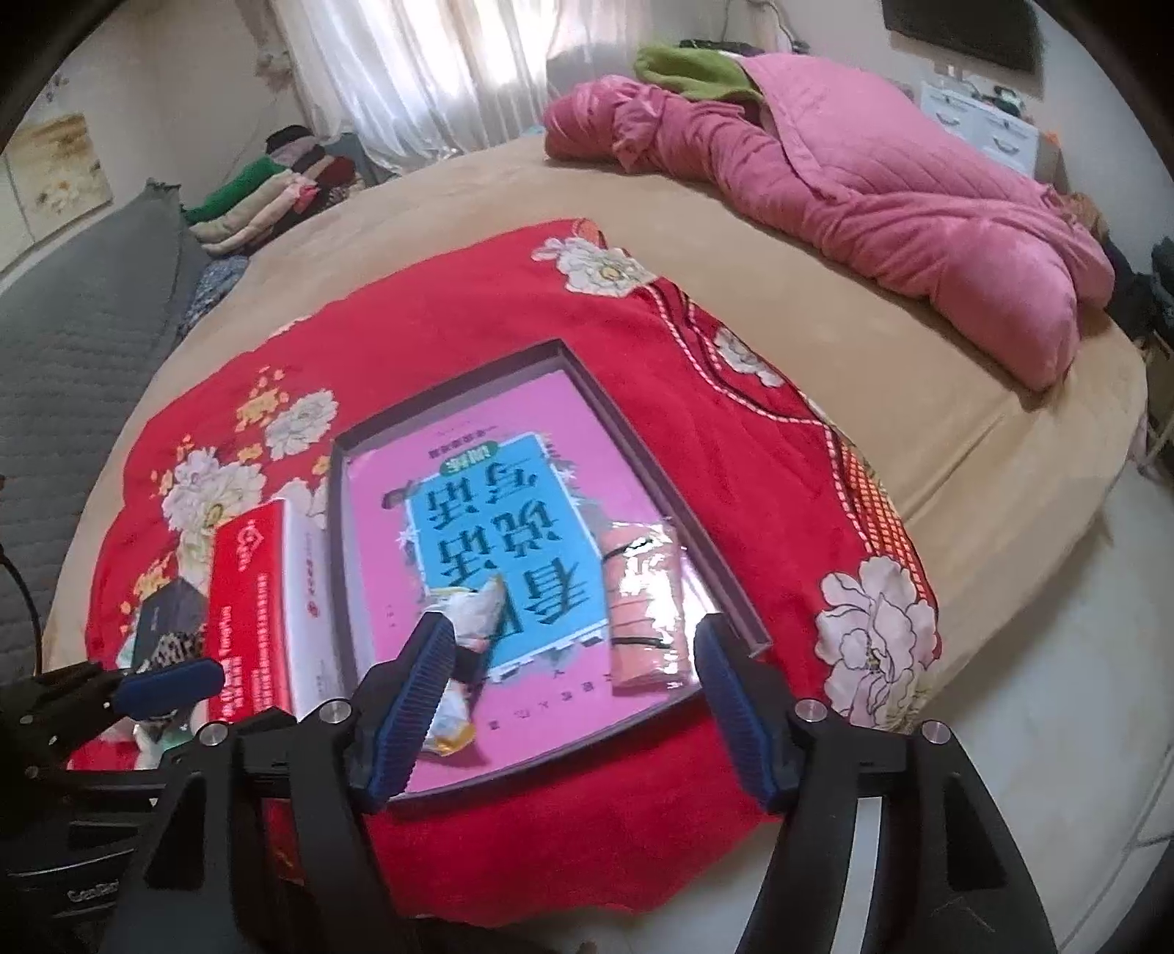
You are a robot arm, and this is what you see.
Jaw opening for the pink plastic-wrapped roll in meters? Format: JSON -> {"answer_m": 0.041}
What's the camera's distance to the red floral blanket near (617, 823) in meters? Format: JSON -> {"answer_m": 0.192}
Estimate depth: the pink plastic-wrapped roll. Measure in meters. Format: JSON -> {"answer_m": 0.254}
